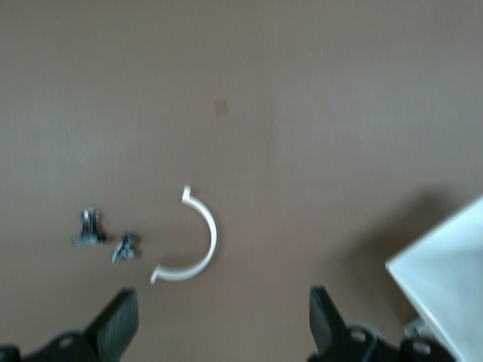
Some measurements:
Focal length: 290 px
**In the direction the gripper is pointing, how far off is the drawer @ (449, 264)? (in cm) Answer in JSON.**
{"result_cm": 25.6}

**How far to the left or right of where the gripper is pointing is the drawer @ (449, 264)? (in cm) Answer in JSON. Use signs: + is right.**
{"right_cm": 31.2}

